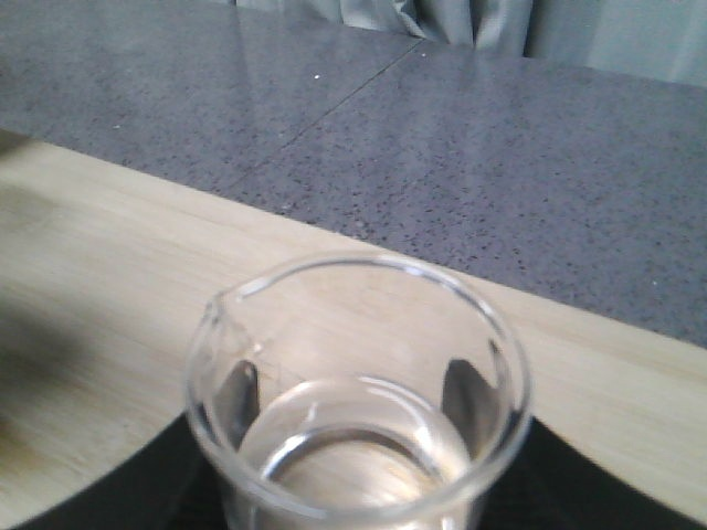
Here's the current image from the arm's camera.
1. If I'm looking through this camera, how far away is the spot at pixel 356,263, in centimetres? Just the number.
9.5
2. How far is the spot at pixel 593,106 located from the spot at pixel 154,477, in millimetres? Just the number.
375
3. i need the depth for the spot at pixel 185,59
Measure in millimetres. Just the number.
409
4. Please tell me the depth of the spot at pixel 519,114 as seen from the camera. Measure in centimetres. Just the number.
35.6
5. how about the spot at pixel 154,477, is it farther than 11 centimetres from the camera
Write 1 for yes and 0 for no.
0
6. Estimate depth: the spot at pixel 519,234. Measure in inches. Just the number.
9.6
